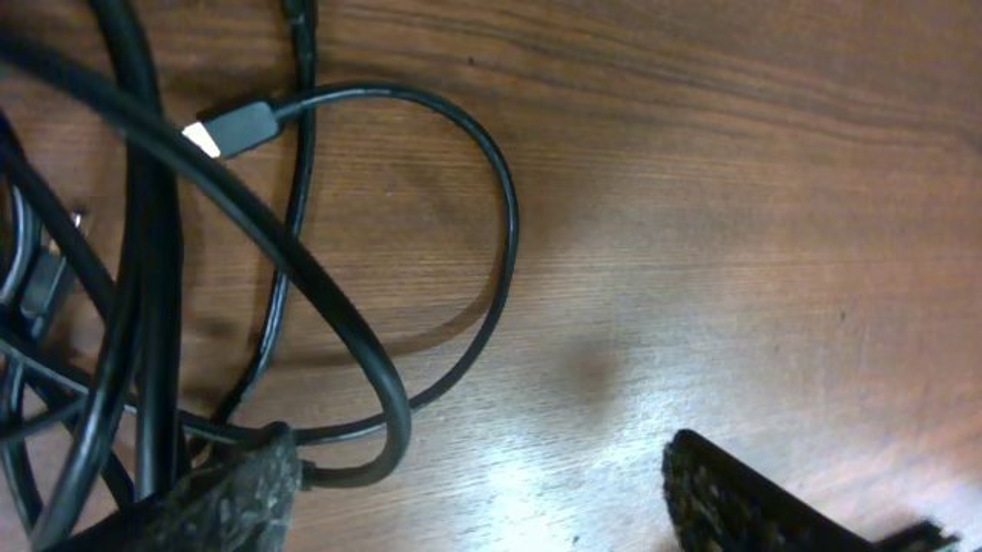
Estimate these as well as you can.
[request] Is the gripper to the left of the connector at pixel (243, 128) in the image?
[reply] no
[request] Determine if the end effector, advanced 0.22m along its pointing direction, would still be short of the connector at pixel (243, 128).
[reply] no
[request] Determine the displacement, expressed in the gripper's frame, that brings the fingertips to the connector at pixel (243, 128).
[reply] 0.077m to the left, then 0.046m up, then 0.089m forward
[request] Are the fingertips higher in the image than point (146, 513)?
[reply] yes
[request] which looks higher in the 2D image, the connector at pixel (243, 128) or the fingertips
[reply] the connector at pixel (243, 128)
